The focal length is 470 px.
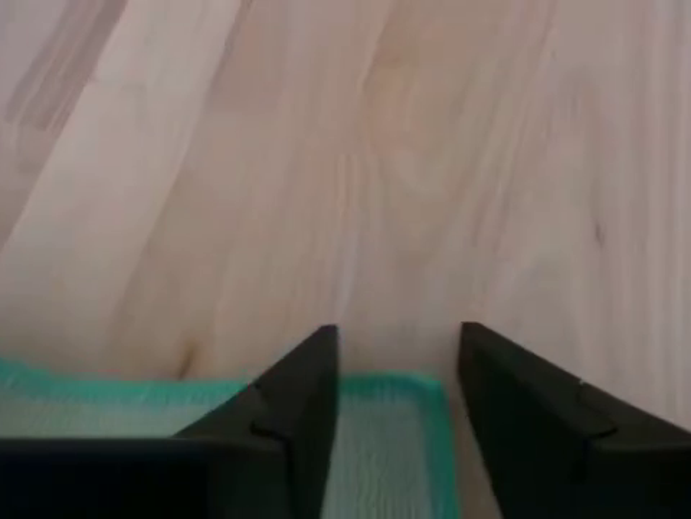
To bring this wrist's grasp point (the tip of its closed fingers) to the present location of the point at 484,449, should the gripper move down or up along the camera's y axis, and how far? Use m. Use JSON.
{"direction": "down", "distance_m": 0.019}

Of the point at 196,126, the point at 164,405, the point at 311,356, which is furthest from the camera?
the point at 196,126

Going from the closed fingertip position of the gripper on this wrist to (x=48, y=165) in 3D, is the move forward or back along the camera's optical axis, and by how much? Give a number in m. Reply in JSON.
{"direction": "forward", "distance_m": 0.023}

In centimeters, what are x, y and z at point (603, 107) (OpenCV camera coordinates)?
(6.1, -3.6, 10.9)

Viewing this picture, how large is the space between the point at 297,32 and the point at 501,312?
0.094 metres

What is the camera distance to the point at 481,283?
3.97 inches

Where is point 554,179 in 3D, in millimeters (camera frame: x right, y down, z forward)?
(48, -18, 106)

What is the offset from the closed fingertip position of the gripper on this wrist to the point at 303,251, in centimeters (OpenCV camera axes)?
(-2.2, -2.1, 0.1)

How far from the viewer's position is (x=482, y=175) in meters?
0.108

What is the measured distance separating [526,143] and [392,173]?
0.032m

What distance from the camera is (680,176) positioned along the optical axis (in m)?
0.101

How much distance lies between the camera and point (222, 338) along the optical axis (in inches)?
4.24

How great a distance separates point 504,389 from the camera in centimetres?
8.2

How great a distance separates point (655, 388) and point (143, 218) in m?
0.123

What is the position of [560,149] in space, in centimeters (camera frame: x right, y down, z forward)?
(5.0, -2.6, 10.8)

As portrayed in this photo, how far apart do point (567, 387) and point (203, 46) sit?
5.06 inches

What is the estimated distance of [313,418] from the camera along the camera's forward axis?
7.5cm

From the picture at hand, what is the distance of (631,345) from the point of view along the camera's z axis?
0.310 ft

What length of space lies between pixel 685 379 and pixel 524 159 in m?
0.057

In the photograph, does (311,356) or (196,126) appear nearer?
(311,356)

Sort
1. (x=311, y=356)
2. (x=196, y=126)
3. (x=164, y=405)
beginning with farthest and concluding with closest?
(x=196, y=126), (x=164, y=405), (x=311, y=356)

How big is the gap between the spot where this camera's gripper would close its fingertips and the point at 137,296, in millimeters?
64

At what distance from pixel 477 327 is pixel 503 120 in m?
0.051

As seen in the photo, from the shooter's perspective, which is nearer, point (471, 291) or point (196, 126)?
point (471, 291)

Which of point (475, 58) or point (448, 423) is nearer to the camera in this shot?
point (448, 423)

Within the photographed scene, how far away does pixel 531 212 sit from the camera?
0.105 meters

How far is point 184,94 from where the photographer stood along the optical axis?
131 millimetres
